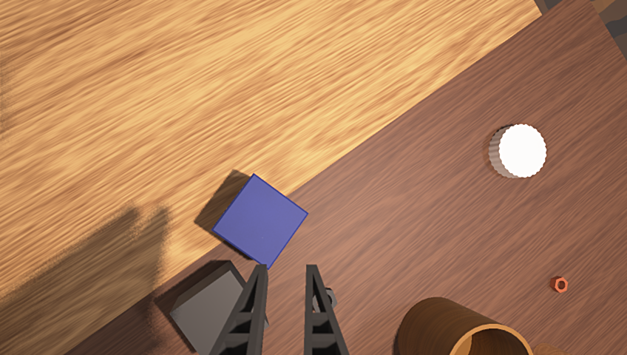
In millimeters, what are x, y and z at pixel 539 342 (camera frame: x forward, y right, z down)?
(379, 210, 153)

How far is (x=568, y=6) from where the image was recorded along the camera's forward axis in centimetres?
40.3

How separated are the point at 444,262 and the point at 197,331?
0.709 feet

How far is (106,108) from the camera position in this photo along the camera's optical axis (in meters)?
0.316

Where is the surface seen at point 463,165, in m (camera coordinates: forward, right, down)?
(0.372, 0.137, -0.011)

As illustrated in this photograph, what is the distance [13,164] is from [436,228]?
13.45 inches

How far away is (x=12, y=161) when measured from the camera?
301 millimetres

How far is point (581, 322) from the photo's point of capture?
1.275 feet

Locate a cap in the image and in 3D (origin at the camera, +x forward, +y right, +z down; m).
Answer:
(517, 151), at (0.366, 0.183, -0.024)

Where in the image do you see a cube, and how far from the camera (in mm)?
(259,221), 286 mm

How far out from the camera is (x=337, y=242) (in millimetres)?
346

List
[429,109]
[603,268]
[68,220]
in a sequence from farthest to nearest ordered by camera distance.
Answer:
1. [603,268]
2. [429,109]
3. [68,220]

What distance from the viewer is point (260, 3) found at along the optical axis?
0.343 metres

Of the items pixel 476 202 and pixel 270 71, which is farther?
pixel 476 202

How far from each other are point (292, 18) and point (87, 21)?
0.161 metres

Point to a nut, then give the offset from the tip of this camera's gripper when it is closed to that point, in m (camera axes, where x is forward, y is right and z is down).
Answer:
[331, 298], offset (0.197, 0.024, 0.067)

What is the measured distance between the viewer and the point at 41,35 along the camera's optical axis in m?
0.309

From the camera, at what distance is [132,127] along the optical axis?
1.046 ft

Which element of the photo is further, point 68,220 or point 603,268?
point 603,268

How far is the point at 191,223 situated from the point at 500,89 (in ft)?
0.997
